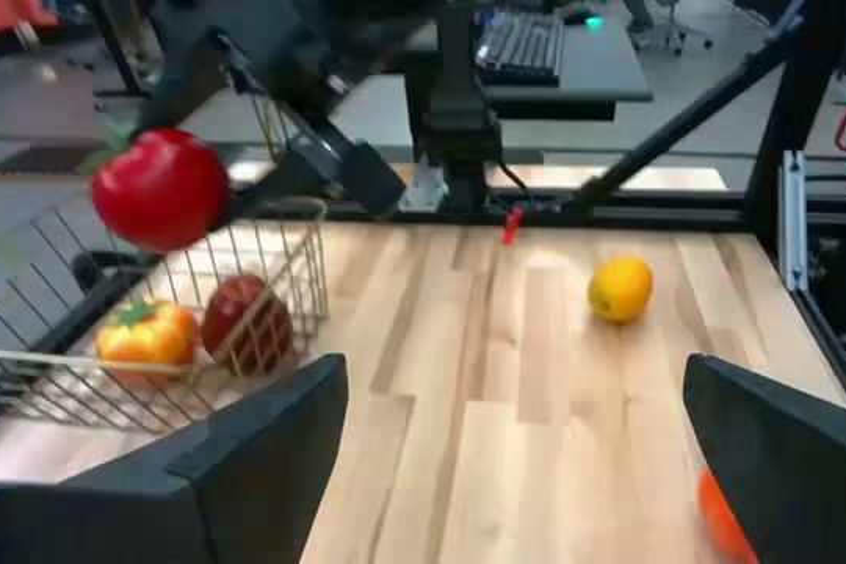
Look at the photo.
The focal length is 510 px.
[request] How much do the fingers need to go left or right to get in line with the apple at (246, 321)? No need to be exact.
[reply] 171 mm to the left
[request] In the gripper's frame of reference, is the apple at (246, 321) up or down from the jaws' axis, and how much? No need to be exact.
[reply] 91 mm down
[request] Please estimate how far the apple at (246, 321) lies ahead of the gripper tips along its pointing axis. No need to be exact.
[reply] about 232 mm
